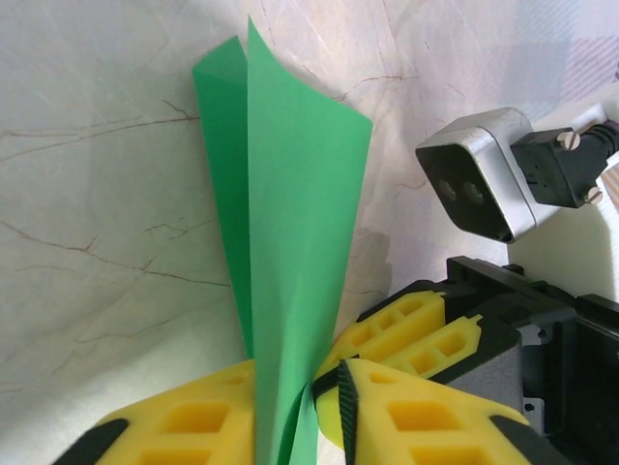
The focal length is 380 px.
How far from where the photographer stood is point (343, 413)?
8.2 centimetres

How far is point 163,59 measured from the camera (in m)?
0.09

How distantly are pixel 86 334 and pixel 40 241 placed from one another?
0.03 m

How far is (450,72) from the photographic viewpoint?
181 millimetres

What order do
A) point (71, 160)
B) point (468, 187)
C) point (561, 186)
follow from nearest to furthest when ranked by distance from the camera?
point (71, 160)
point (561, 186)
point (468, 187)

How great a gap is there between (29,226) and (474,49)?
0.680 ft

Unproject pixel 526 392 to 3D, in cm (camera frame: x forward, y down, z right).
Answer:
(12.5, 5.3, 7.4)

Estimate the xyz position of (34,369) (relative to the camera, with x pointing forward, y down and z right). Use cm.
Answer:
(8.3, 3.0, -5.9)

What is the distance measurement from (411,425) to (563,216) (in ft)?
0.33

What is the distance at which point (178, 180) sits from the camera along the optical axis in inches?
3.81

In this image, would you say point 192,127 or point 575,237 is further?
point 575,237

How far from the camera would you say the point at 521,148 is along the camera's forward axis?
11.6 centimetres

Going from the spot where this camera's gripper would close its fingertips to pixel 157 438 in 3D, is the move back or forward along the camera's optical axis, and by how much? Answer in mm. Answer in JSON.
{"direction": "back", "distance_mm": 35}

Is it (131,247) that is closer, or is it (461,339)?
(131,247)

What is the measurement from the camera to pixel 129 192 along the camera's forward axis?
0.291 feet

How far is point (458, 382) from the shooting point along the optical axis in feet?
0.36

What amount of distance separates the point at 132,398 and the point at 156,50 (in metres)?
0.09

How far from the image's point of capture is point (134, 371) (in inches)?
3.94

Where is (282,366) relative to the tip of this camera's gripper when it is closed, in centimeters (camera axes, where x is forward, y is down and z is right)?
(0.5, -0.1, -0.6)

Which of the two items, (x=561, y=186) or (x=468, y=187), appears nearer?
(x=561, y=186)

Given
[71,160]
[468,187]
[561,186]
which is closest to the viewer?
[71,160]

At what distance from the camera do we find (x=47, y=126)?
75 millimetres

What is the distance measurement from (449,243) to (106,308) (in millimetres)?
190

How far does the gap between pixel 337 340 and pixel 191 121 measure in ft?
0.35

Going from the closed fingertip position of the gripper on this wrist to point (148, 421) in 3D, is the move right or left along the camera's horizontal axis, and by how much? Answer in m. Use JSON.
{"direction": "left", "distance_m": 0.026}

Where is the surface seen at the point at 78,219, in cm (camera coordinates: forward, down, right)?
(8.2, -0.3, -4.9)

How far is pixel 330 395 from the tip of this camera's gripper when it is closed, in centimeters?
4.4
